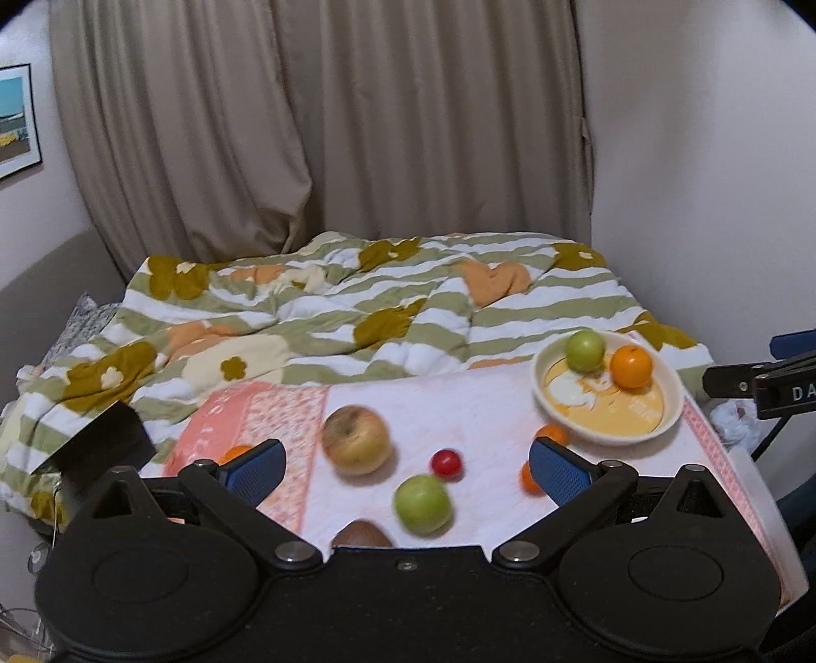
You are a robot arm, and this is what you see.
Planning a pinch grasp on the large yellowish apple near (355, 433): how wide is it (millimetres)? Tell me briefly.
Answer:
That'd be about 65 millimetres.
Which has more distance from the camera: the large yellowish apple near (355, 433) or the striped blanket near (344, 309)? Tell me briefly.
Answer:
The striped blanket is further away.
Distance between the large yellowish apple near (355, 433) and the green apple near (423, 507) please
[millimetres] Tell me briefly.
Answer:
The distance is about 99 millimetres.
